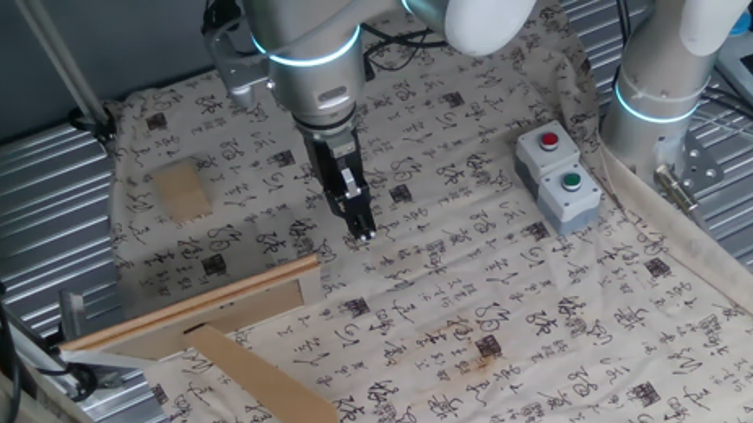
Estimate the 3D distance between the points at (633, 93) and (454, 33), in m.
0.50
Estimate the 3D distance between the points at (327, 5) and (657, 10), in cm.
48.8
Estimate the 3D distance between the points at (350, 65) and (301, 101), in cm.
5.9
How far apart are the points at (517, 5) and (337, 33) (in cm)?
16.2
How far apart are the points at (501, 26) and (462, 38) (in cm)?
3.8
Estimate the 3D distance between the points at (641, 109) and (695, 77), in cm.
8.9
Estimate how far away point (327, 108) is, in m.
0.74
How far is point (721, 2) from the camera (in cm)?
88.7
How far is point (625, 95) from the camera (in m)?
1.08
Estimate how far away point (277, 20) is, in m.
0.64
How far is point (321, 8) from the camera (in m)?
0.64
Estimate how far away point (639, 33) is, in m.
1.00
